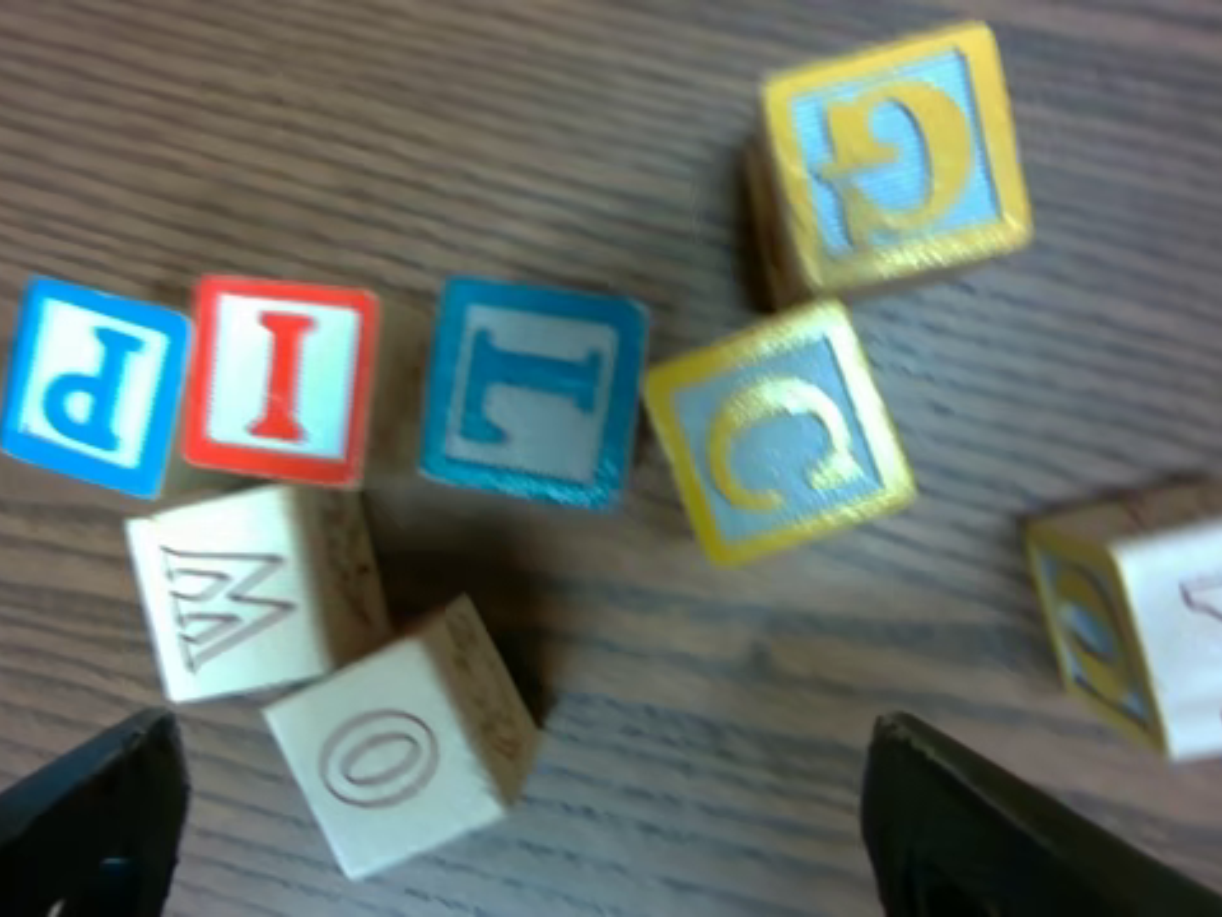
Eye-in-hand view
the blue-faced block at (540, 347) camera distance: 11.8 centimetres
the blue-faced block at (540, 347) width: 3.0 centimetres
